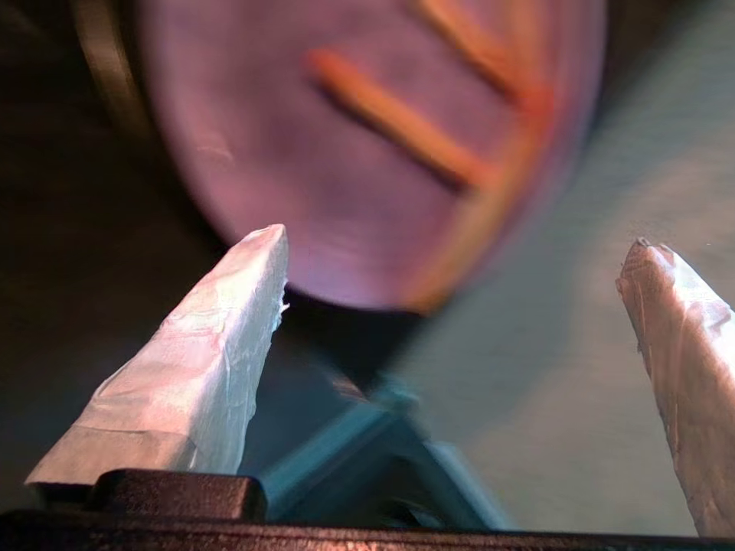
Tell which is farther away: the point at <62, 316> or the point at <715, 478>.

The point at <62, 316>.

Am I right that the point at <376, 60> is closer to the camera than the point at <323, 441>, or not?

Yes.

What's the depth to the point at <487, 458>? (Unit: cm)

29.9 centimetres.

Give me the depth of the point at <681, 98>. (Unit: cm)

19.3 centimetres.

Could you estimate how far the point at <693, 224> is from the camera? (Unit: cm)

20.5 centimetres.

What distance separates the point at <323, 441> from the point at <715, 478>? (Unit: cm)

22.2 centimetres.

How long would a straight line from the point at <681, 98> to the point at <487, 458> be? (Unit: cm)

22.3 centimetres.

